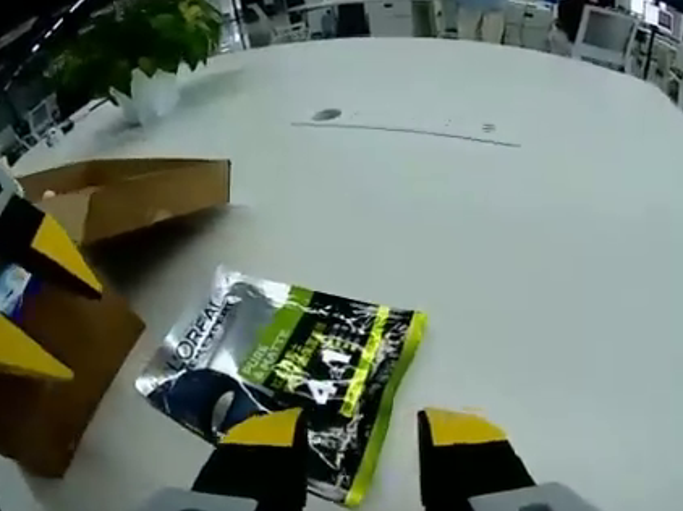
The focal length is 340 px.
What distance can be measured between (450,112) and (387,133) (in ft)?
0.334

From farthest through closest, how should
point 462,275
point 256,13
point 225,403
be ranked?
point 256,13, point 462,275, point 225,403

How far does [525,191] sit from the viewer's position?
0.901 feet

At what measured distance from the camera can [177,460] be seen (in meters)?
0.159

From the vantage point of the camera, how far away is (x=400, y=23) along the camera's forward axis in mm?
2422

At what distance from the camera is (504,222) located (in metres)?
0.251

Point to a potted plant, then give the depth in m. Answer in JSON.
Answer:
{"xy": [141, 42], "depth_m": 0.469}

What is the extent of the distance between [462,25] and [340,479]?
2.827m

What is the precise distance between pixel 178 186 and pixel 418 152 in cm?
23.4

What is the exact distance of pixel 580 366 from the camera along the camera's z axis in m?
0.160

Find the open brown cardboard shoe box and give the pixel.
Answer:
(68,317)

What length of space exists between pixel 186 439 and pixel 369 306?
0.471 ft

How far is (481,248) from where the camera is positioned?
0.236 metres

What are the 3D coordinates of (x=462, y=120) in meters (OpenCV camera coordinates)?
(0.147, -0.169, 0.382)

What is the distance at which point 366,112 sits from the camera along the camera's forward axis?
0.427 meters

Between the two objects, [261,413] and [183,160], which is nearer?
[261,413]

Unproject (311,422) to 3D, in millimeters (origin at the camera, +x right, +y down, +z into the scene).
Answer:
(-17, 90, 167)

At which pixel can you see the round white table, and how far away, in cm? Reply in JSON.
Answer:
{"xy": [572, 236], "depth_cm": 22.9}

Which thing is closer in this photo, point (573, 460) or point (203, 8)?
point (573, 460)

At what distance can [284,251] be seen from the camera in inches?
10.40
